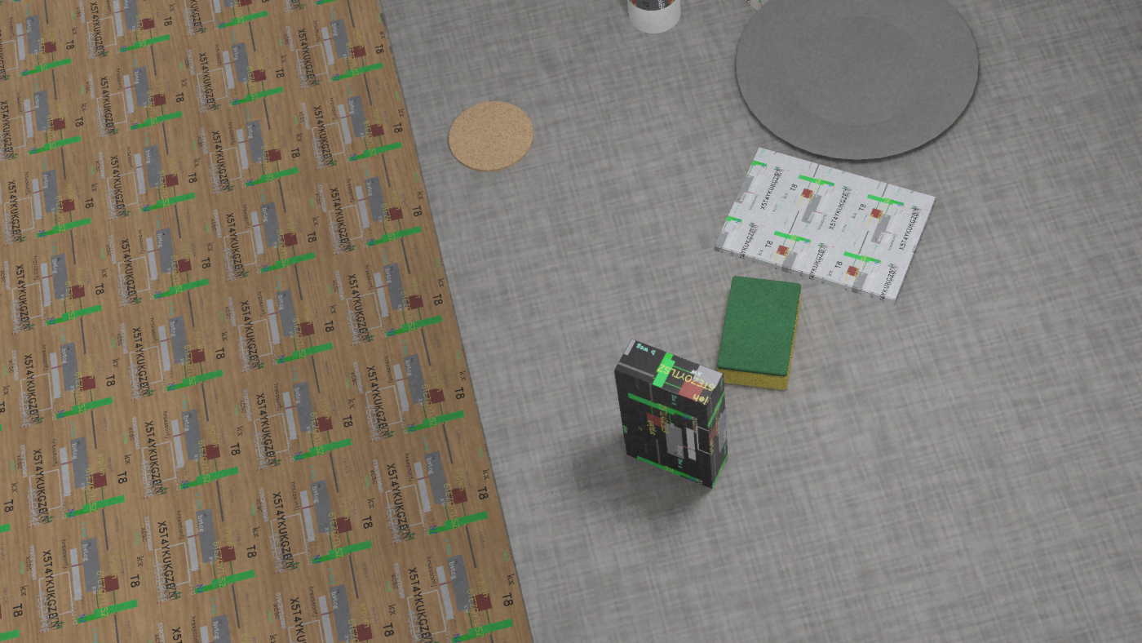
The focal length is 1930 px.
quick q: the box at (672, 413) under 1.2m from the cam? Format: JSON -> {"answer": false}
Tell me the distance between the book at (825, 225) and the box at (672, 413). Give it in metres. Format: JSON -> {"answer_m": 0.35}
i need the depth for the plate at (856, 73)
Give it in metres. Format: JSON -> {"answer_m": 2.15}
